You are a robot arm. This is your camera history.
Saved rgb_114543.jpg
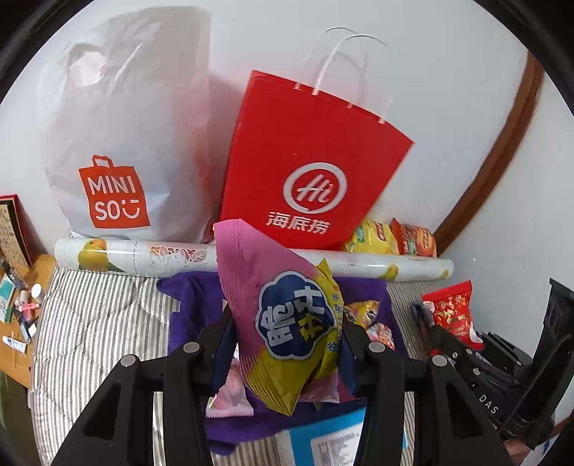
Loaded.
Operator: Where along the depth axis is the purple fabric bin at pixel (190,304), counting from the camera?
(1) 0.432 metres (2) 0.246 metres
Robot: 2
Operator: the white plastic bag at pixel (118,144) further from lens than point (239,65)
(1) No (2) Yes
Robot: 1
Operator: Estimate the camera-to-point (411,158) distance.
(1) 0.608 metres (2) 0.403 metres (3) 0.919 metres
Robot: 2
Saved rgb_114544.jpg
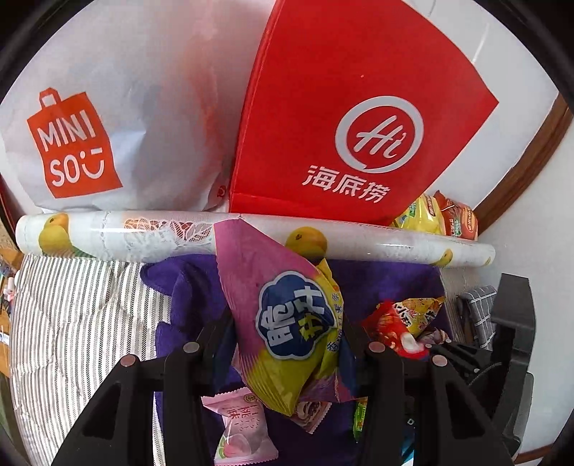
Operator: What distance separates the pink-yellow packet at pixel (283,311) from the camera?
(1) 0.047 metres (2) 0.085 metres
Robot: 2
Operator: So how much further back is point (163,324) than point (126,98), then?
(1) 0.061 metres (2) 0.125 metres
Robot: 1
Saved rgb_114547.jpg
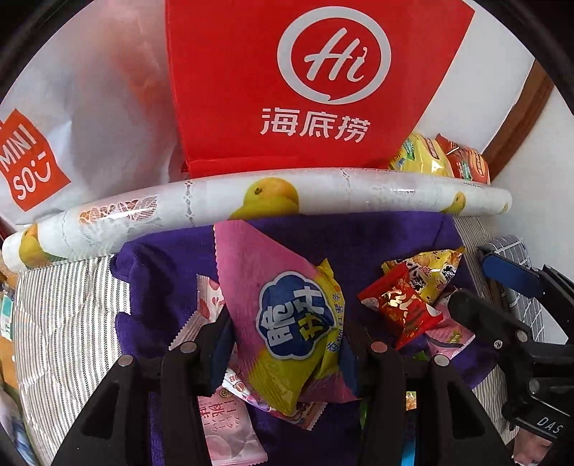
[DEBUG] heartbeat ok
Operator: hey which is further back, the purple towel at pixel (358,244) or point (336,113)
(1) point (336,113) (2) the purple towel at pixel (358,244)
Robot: 2
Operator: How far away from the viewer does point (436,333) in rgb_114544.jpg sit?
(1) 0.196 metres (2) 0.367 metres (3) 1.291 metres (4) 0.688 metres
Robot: 1
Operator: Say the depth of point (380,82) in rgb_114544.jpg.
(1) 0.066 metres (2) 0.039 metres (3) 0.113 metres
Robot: 3
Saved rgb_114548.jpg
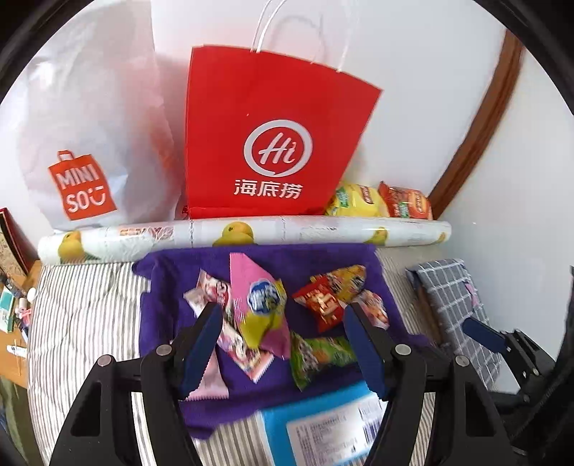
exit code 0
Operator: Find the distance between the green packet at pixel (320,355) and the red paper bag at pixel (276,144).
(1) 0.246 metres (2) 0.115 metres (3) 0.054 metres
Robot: 1
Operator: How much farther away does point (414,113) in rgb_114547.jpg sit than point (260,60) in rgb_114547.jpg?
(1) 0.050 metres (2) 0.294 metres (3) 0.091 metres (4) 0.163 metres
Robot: 1
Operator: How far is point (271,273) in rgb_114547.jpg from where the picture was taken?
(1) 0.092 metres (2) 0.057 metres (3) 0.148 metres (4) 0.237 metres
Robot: 1
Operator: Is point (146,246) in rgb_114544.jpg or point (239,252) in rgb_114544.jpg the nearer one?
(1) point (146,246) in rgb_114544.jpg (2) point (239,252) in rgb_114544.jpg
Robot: 2
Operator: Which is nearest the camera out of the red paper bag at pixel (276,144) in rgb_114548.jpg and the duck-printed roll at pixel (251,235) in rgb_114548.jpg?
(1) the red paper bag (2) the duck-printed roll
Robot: 1
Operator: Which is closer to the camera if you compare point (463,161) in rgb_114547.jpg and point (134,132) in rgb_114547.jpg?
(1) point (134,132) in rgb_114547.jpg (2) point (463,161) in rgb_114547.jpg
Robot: 1
